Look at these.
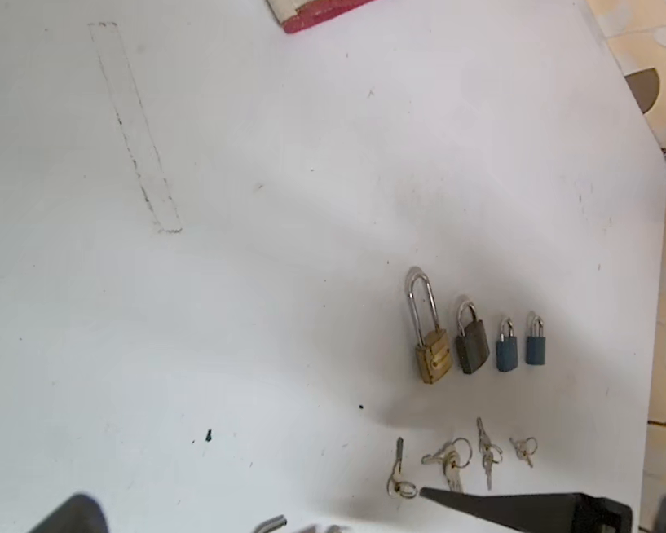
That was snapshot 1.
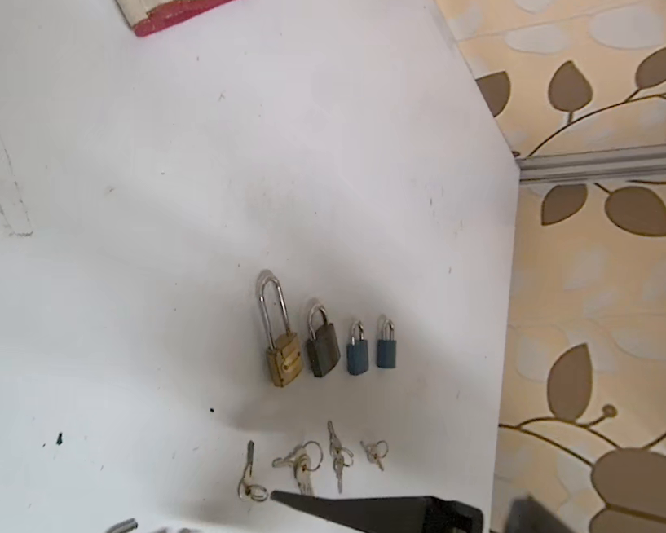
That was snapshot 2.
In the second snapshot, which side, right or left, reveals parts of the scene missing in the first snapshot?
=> right
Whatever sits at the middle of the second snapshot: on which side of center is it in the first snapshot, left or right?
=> right
